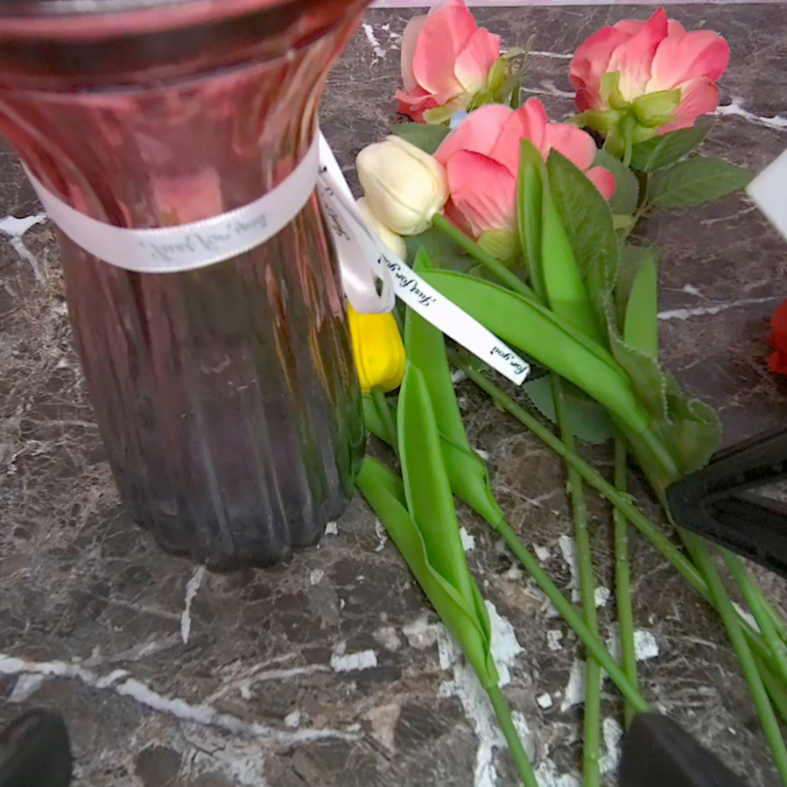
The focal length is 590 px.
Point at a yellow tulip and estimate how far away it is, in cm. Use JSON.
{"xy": [375, 340], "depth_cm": 26.3}
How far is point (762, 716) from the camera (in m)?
0.228
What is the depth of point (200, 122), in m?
0.086
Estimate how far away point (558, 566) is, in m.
0.256
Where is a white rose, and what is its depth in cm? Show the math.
Position in the image: (404, 183)
Endpoints: (385, 140), (424, 229)
Apparent size = √((424 − 385)² + (229 − 140)²) = 97 px
Real size ≈ 4.2 cm
Distance = focal length × real size / apparent size = 590 × 4.2 / 97 = 25.5 cm
